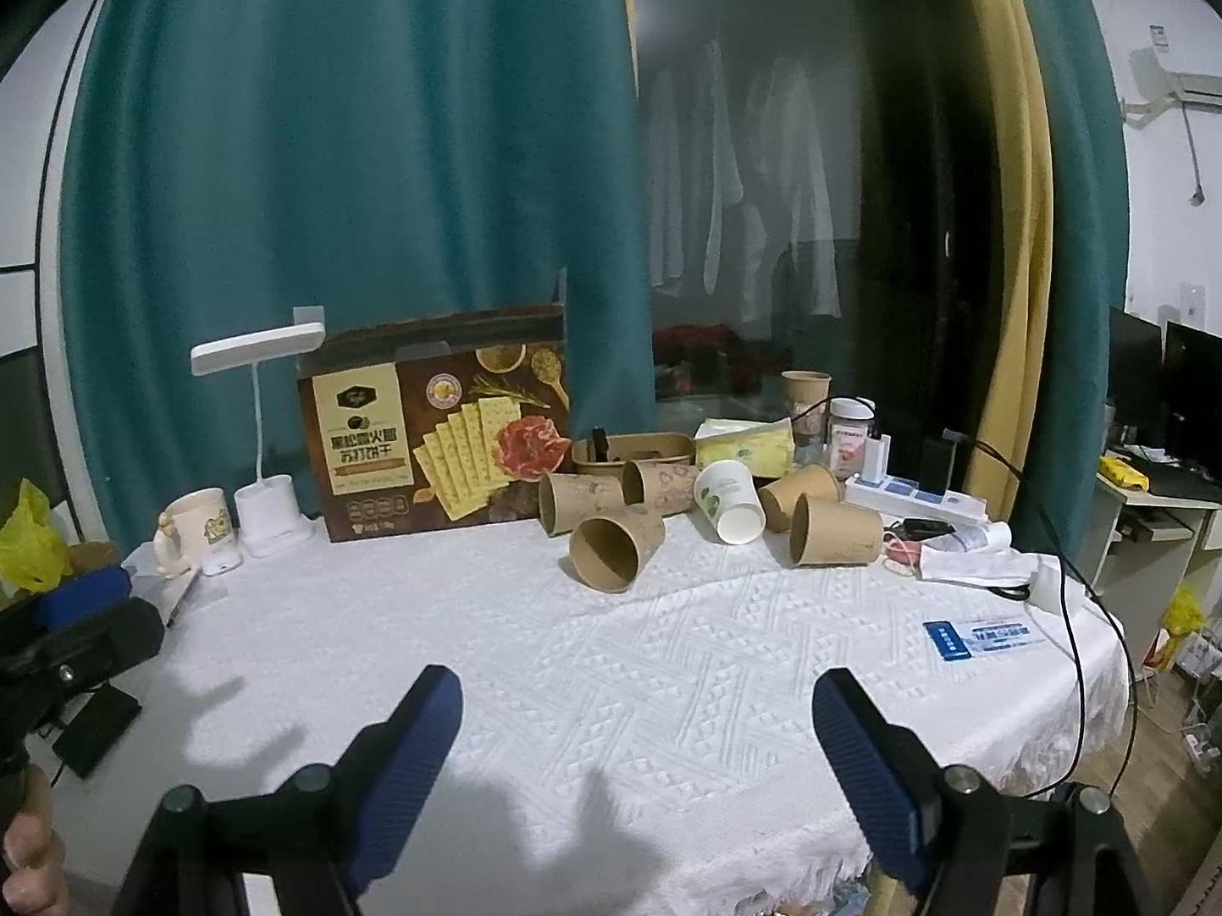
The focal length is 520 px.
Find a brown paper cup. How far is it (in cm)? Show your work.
Position in the image: (614, 551)
Endpoints: (583, 521), (644, 565)
Apparent size = √((644 - 583)² + (565 - 521)²) = 75 px
Actual size ≈ 7.5 cm
Distance = focal length × actual size / apparent size = 520 × 7.5 / 75 = 52.0 cm
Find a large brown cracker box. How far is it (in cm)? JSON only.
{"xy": [435, 425], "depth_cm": 57.5}
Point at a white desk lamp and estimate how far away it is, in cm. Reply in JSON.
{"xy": [275, 524], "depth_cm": 59.1}
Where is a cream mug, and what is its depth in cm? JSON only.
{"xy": [195, 521], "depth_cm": 50.8}
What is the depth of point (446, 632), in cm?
43.9
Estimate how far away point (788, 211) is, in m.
1.265
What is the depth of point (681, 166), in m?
1.006
